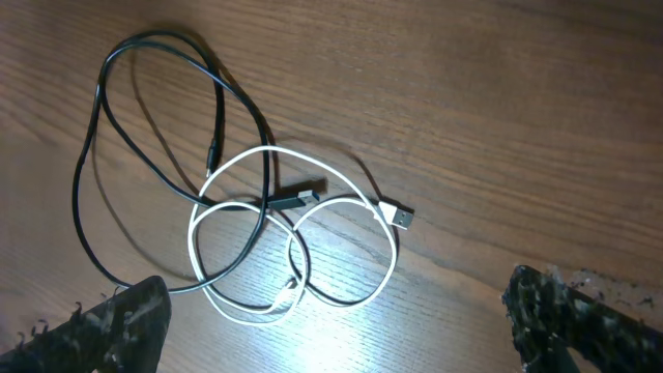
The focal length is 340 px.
[request] If you measured from the camera, would pixel (476, 303) or pixel (39, 135) be closer?
[reply] pixel (476, 303)
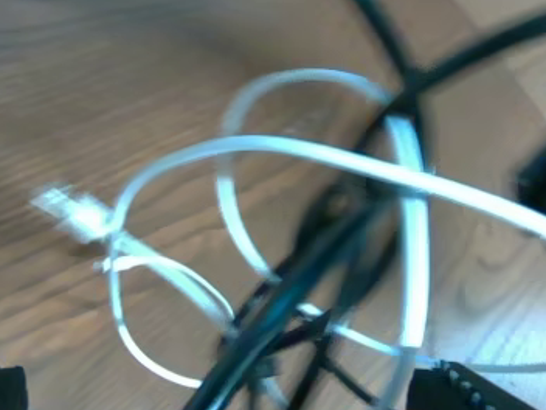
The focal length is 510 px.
[request] If you measured from the camera, would pixel (476, 16) or pixel (134, 319) be closer?
[reply] pixel (134, 319)
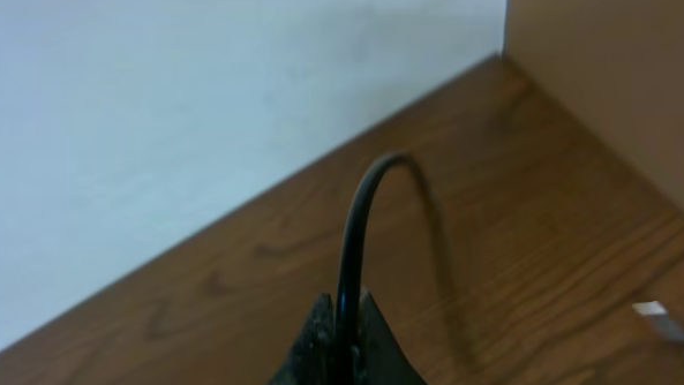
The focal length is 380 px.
[request] If you measured from the camera, would pixel (32, 167) or pixel (291, 211) be closer?
[reply] pixel (32, 167)
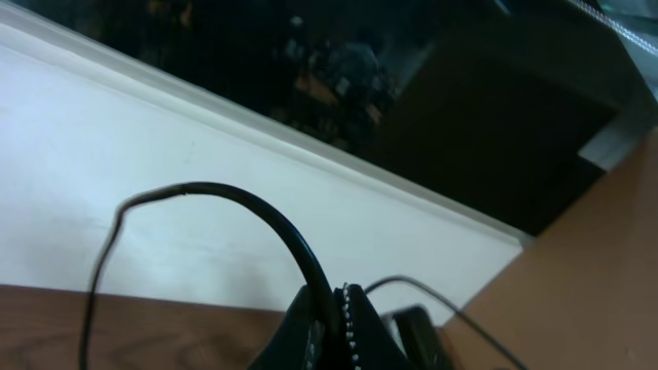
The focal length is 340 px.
[request] If you measured from the camera, would pixel (513, 343) or pixel (4, 225) be closer?
[reply] pixel (4, 225)
